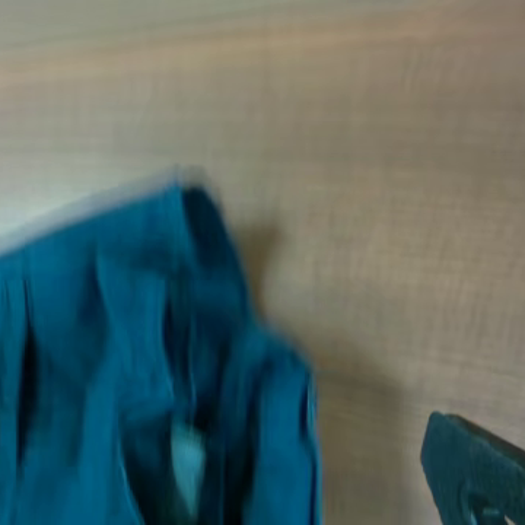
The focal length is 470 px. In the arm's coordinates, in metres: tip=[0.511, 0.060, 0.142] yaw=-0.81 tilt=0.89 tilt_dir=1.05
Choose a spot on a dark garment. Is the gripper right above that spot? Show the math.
Dark garment: at (89, 330)
Spot straight below the gripper: (301, 452)
Gap right in the picture ≈ -0.104 m
Gap up in the picture ≈ 0.059 m
Picture right, in the arm's axes = (cos(yaw), sin(yaw)) = (cos(-0.81), sin(-0.81)) = (0.689, -0.724)
Picture up, in the arm's axes = (-sin(yaw), cos(yaw)) = (0.724, 0.689)
Move = gap right * picture right + gap up * picture up = -0.104 * (0.689, -0.724) + 0.059 * (0.724, 0.689) = (-0.029, 0.116) m
New position = tip + move = (0.511, 0.060) + (-0.029, 0.116) = (0.482, 0.176) m
Length of the move = sqrt((-0.029)^2 + 0.116^2) = 0.120 m
Lined up (within 0.02 m)? 0.120 >= 0.02, so no
